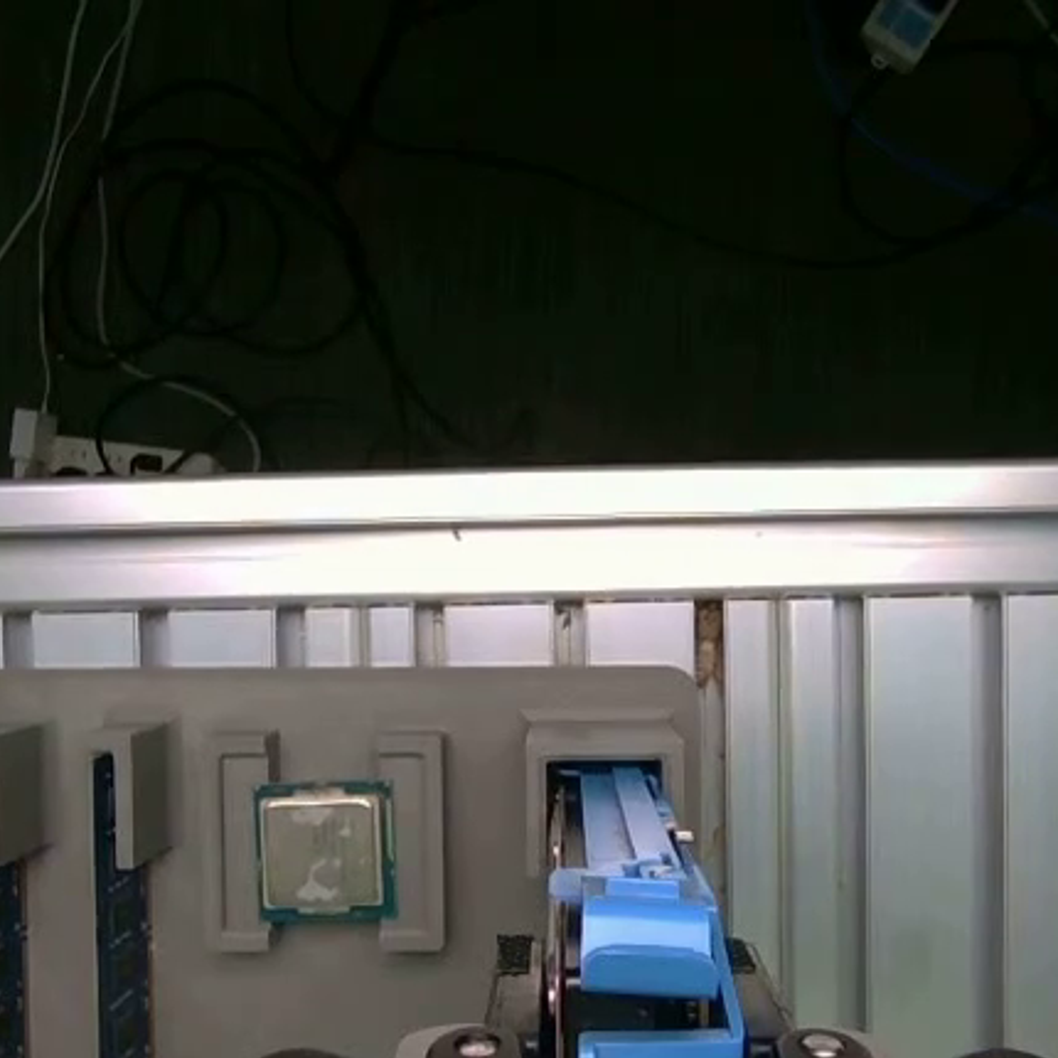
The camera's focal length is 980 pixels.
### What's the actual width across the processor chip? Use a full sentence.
Edge to edge, the processor chip spans 3.5 cm.

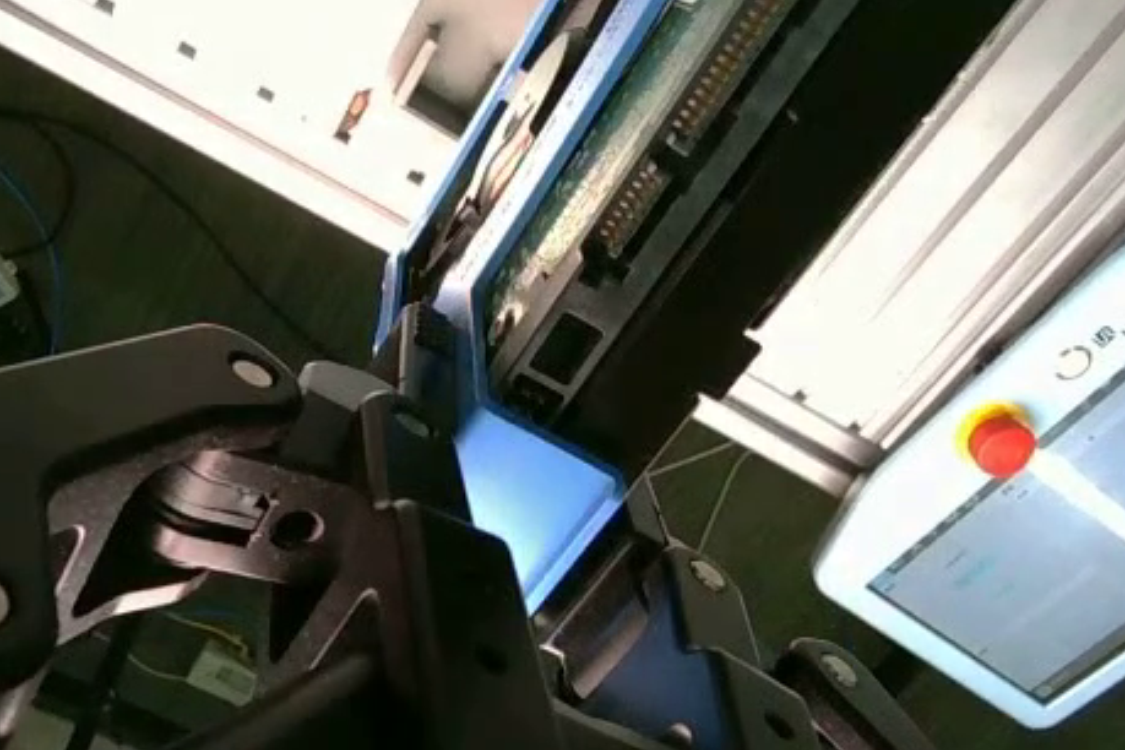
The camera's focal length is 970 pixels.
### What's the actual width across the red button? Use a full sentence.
Edge to edge, the red button spans 3.0 cm.

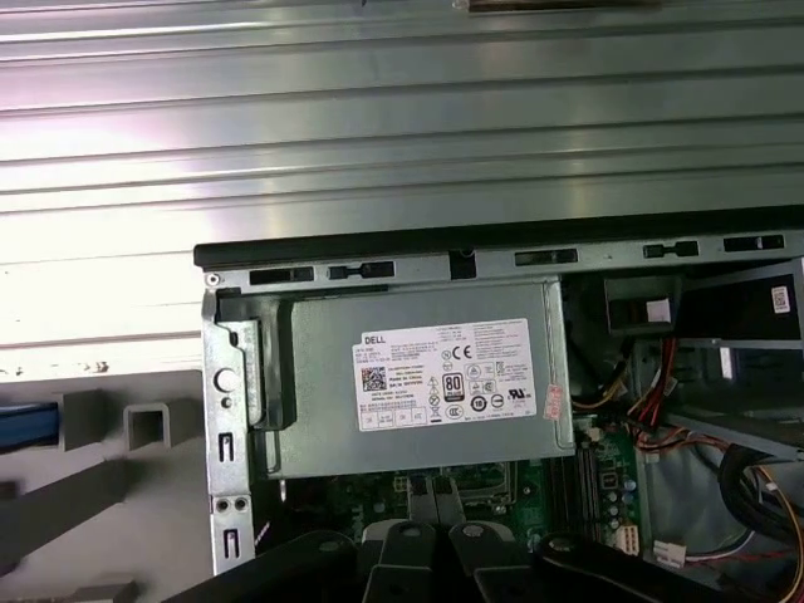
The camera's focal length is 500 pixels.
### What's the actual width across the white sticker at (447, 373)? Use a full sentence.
Edge to edge, the white sticker at (447, 373) spans 4.2 cm.

